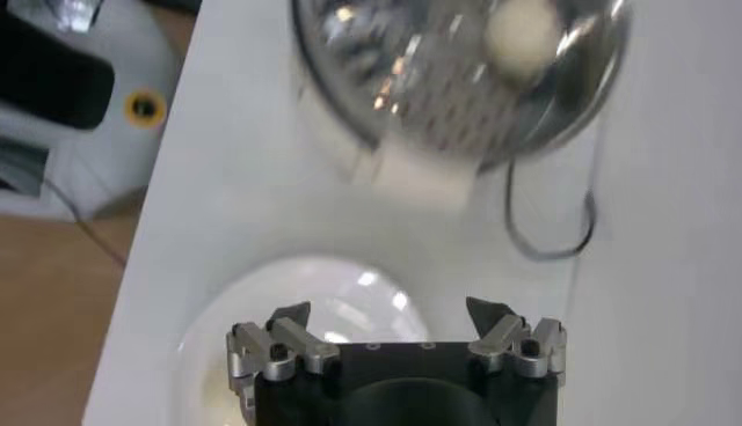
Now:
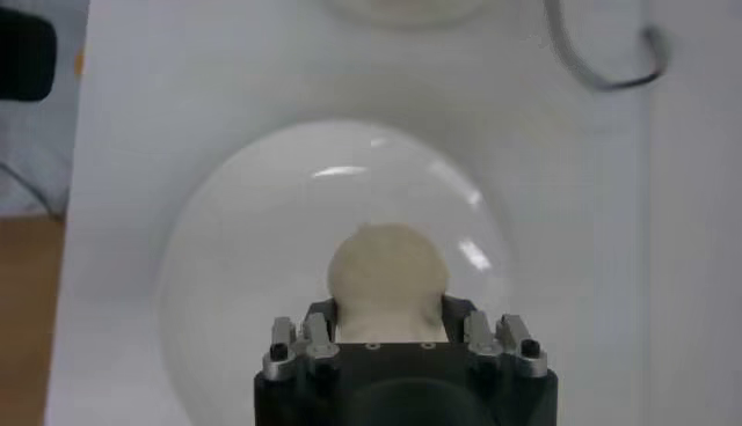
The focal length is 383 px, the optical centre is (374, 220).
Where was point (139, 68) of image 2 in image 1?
[187, 197]
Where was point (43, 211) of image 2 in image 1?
[73, 219]
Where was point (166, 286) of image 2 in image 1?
[177, 363]
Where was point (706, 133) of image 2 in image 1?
[622, 289]
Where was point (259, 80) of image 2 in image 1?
[272, 214]
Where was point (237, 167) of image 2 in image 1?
[244, 284]
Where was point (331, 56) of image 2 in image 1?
[330, 200]
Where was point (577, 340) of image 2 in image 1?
out of view
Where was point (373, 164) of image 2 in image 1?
[345, 291]
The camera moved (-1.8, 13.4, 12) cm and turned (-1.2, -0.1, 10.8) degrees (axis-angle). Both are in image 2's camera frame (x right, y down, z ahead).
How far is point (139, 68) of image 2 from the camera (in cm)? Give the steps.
Same point in image 1: (187, 197)
Lens distortion: small
With the camera's turn undone = (187, 197) rotated by (1.2, 0.1, -10.8) degrees = (186, 224)
Shift in y = 224 − 68 = 156 px
Pixels from centre = 224 − 220 = 4 px
Depth = (focal length × move down − pixels from centre × move ahead) ÷ shift = (383 × 13.4 − 4 × 12) ÷ 156 = (5132.2 − 48) ÷ 156 = 5084.2 ÷ 156 = 32.6 cm
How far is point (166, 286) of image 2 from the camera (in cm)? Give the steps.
Same point in image 1: (177, 363)
Lens distortion: small
With the camera's turn undone = (177, 363) rotated by (1.2, 0.1, -10.8) degrees = (209, 388)
Shift in y = 388 − 286 = 102 px
Pixels from centre = 388 − 220 = 168 px
Depth = (focal length × move down − pixels from centre × move ahead) ÷ shift = (383 × 13.4 − 168 × 12) ÷ 102 = (5132.2 − 2016) ÷ 102 = 3116.2 ÷ 102 = 30.6 cm
